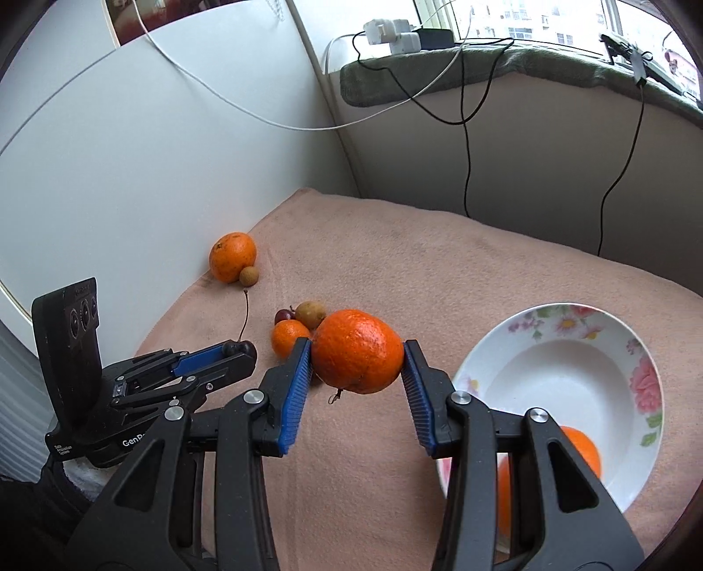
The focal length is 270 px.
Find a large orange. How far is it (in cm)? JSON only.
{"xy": [357, 353], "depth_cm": 9.8}
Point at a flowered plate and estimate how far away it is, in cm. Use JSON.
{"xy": [572, 361], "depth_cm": 14.7}
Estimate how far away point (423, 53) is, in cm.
28.5
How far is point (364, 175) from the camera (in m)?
0.547
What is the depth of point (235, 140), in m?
0.350
